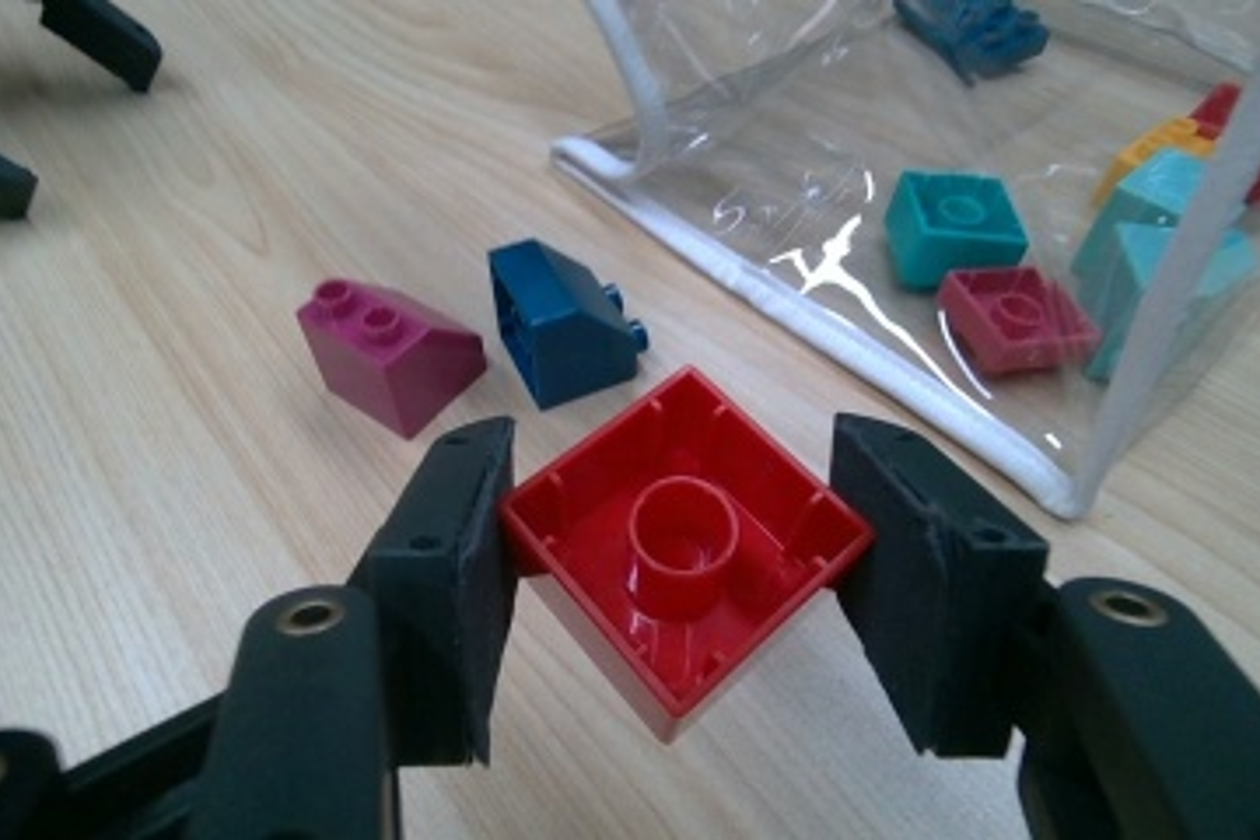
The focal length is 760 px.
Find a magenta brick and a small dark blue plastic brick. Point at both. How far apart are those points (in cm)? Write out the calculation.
Magenta brick: pixel (397, 358), depth ≈ 17.8 cm
Small dark blue plastic brick: pixel (572, 341), depth ≈ 18.9 cm
Gap across the image ≈ 4.1 cm
Depth gap = 18.9 - 17.8 = 1.1 cm
Straight-line distance = √(gap across the image² + depth gap²) = √(4.1² + 1.1²) = 4.2 cm
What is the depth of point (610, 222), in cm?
25.3
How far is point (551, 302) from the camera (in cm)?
18.5
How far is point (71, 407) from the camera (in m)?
0.204
